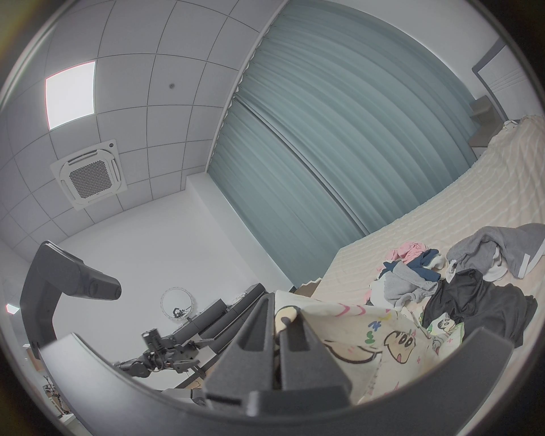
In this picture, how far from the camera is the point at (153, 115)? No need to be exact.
approximately 123 cm
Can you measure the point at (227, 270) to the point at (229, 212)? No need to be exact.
approximately 104 cm
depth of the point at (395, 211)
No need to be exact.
approximately 116 cm
